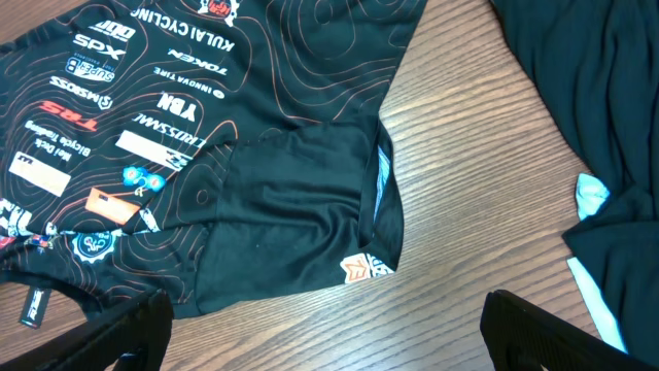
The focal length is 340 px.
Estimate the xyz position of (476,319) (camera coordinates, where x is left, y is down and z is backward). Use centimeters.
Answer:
(-14.3, 13.0, -31.7)

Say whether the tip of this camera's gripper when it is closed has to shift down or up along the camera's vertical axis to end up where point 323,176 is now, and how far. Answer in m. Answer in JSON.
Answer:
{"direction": "up", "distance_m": 0.043}

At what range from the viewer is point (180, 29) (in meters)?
0.398

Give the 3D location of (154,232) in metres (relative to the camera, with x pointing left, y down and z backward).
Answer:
(0.194, 0.054, -0.376)

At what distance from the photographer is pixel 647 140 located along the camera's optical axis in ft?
0.917

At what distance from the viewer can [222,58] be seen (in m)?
0.386

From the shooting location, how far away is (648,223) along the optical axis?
275mm

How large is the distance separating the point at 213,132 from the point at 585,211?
383 mm

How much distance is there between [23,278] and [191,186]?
0.239 metres

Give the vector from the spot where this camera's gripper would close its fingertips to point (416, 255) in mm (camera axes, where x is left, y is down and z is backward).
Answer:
(-90, 35, -237)

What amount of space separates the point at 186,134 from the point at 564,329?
388mm

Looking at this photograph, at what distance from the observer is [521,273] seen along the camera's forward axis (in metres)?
0.315

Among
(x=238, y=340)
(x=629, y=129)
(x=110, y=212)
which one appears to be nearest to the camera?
(x=629, y=129)

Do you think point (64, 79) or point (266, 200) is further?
point (64, 79)

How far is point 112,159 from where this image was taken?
395 mm

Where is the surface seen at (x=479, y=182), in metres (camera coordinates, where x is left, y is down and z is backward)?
(-0.151, -0.001, -0.330)

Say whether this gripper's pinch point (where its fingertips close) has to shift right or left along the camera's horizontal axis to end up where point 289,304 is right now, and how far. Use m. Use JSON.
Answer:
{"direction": "left", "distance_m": 0.038}

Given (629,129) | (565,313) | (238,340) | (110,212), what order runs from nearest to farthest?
1. (629,129)
2. (565,313)
3. (238,340)
4. (110,212)

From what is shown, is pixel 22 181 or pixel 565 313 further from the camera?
pixel 22 181

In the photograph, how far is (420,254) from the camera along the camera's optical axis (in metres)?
0.331

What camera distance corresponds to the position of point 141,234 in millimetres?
378

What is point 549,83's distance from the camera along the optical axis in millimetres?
313

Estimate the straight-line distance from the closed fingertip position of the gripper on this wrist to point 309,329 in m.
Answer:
0.271

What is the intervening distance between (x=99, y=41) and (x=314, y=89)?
286 millimetres

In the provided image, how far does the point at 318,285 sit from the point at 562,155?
0.272 m

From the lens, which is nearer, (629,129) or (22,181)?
(629,129)

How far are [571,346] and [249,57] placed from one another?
387 mm
